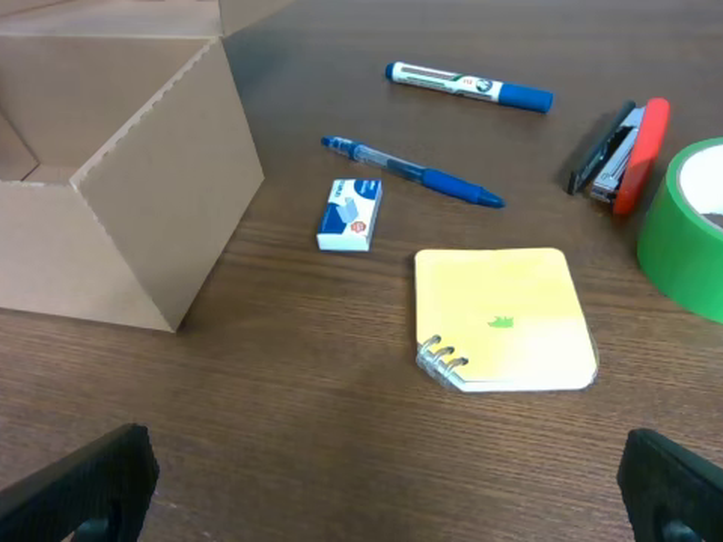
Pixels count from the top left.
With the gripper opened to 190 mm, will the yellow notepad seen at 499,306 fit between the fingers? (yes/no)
Yes

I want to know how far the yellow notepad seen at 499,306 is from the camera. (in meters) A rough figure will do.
The yellow notepad seen at 499,306 sits about 0.24 m away.

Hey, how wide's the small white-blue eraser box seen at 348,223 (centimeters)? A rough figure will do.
Best guess: 3 cm.

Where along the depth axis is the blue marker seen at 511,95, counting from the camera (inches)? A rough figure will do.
About 15 in from the camera.

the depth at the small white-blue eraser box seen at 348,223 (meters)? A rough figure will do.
Maybe 0.29 m.

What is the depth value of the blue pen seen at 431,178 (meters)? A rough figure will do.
Estimated at 0.32 m.

